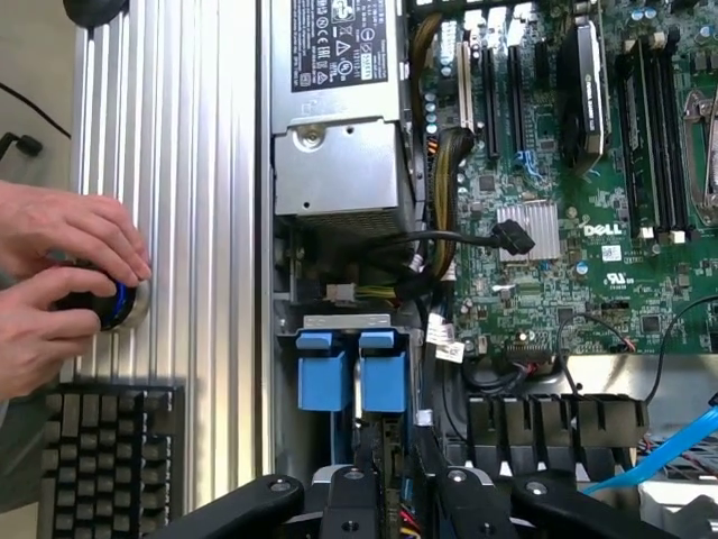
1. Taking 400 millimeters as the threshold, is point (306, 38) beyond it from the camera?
No
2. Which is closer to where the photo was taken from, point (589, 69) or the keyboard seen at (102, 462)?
Point (589, 69)
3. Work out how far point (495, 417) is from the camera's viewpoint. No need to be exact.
266 millimeters
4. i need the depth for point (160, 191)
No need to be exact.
433 millimeters
